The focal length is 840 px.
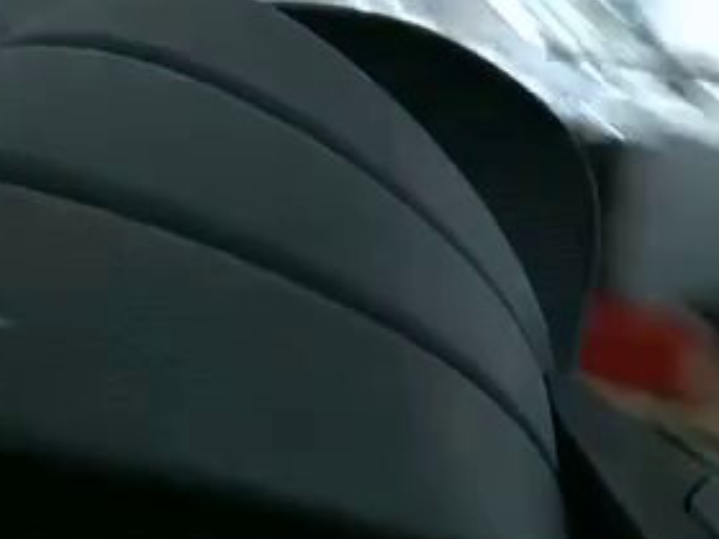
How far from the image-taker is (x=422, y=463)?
0.068 metres

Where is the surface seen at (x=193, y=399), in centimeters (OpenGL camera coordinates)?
(-1.2, -1.0, -6.5)

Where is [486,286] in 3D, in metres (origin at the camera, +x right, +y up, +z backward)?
(0.015, -0.002, -0.093)

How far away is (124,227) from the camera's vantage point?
73mm

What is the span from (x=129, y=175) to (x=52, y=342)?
0.061 feet

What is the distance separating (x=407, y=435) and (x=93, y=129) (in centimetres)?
4.1

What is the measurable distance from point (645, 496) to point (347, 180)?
0.042m

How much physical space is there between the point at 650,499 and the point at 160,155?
0.054m

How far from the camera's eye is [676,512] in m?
0.065

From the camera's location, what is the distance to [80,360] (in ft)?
0.212

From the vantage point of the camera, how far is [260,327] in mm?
71

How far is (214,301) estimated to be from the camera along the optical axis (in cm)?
7.2

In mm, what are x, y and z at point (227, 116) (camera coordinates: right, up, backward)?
(-13, 16, -86)

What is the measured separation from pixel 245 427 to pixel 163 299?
0.013 meters

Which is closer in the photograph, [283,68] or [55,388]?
[55,388]

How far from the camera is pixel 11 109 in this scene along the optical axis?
82 mm

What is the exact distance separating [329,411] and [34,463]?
0.022 m

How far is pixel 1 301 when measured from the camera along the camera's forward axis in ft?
0.219

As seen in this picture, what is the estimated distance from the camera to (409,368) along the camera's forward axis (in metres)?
0.075
